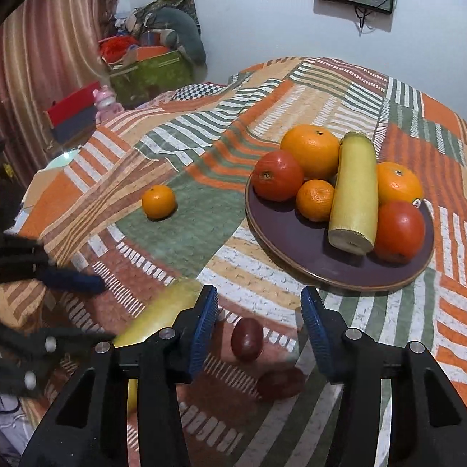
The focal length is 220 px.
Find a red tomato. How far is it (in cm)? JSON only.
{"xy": [277, 175], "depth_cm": 17.7}
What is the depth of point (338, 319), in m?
0.087
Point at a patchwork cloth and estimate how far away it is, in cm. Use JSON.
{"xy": [202, 146], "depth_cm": 27.7}
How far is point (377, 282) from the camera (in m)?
0.142
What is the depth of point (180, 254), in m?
0.174
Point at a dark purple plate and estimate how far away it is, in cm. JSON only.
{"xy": [299, 242], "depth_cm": 17.8}
